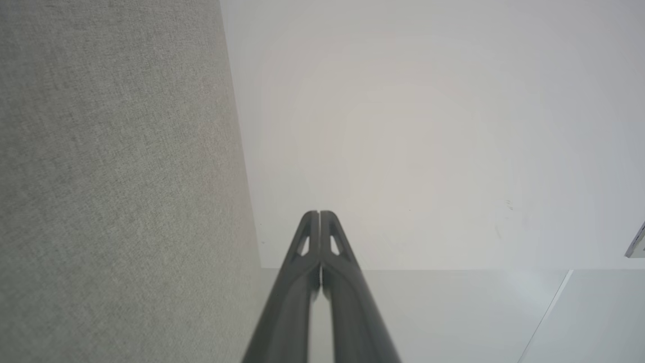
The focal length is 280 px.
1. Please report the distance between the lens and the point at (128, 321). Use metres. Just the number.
0.186
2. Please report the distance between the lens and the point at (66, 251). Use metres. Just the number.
0.143
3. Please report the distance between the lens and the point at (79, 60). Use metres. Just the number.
0.140
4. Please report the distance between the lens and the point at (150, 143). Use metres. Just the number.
0.200
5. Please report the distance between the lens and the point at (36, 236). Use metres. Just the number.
0.128
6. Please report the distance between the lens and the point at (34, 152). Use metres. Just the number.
0.124
